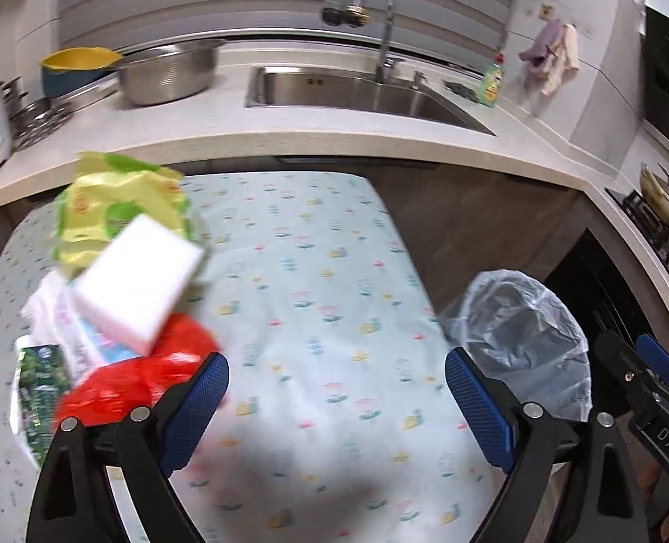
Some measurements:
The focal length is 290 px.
[request] How far is the tablecloth located at (315, 292) from where the picture was taken? In cm, please.
[reply] 29.0cm
[request] How far is pixel (266, 188) from where the picture was taken? In cm, please.
[reply] 39.3cm
[request] How far is pixel (380, 491) from where the picture was taken? In cm, please.
[reply] 17.5cm
[request] How far is pixel (315, 127) from where the picture was taken? In cm, please.
[reply] 40.3cm
[request] How far is pixel (493, 354) from where the picture was taken? In cm, please.
[reply] 44.3cm
[request] How far is pixel (489, 210) from where the picture was taken? In cm, please.
[reply] 63.9cm
[request] What's the range from the camera to pixel (519, 281)? In cm, please.
[reply] 34.3cm
[request] What's the distance to pixel (181, 139) from the camera position? In cm, please.
[reply] 34.6cm
